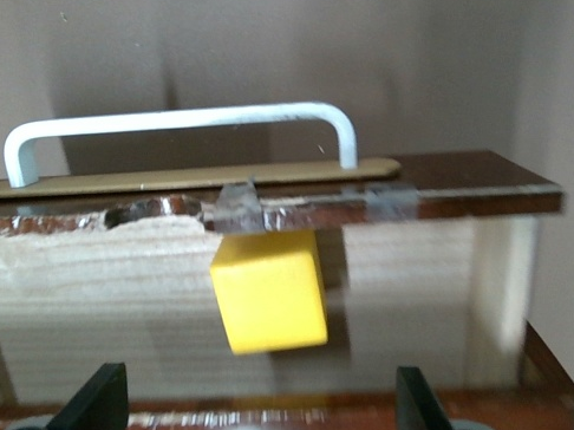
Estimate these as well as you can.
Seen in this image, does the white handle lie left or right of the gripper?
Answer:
left
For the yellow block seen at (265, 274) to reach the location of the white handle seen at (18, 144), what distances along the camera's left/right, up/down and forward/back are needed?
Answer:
left: 4.6 inches, up: 2.4 inches, forward: 0.2 inches
